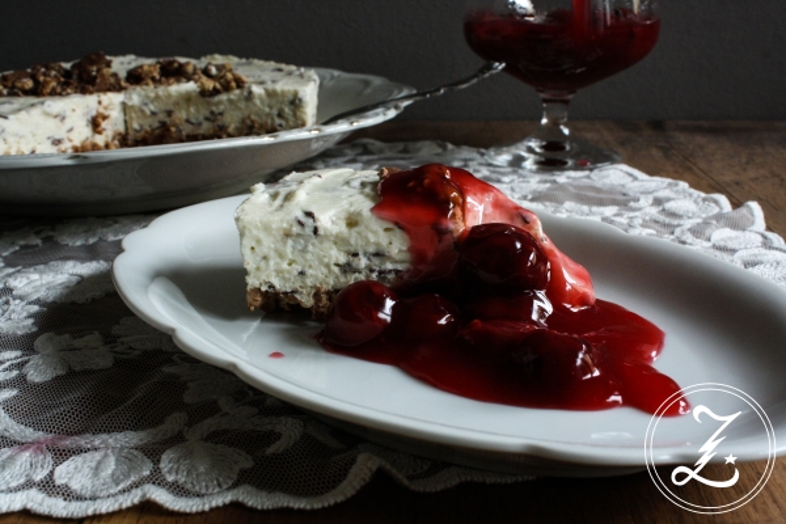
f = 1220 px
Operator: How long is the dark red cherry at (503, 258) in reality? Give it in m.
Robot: 0.024 meters
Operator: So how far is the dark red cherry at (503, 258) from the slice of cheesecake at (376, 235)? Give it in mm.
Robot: 37 millimeters
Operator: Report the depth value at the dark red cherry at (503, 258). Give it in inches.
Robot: 12.2 inches
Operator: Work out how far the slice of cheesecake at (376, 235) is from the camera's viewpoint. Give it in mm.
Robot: 327 millimeters
